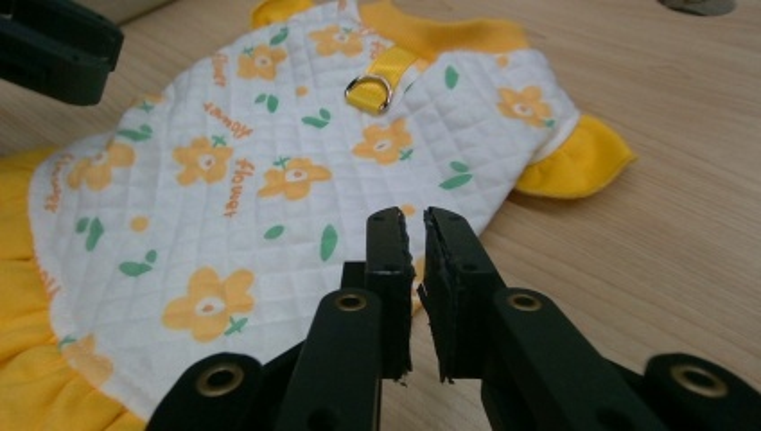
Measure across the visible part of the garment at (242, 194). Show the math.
Physical span ≈ 24.0 cm
Opposite edges: (49, 295), (527, 46)
Span in the image = √((527 − 49)² + (295 − 46)²) = 539 px
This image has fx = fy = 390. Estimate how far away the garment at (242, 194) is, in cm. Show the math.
Distance = focal length × physical span / span in the image = 390 × 24.0 / 539 = 17.4 cm
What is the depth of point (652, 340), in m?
0.13
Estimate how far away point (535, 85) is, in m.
0.19
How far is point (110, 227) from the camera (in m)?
0.16
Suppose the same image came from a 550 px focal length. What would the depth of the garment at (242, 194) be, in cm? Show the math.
Distance = focal length × physical span / span in the image = 550 × 24.0 / 539 = 24.5 cm
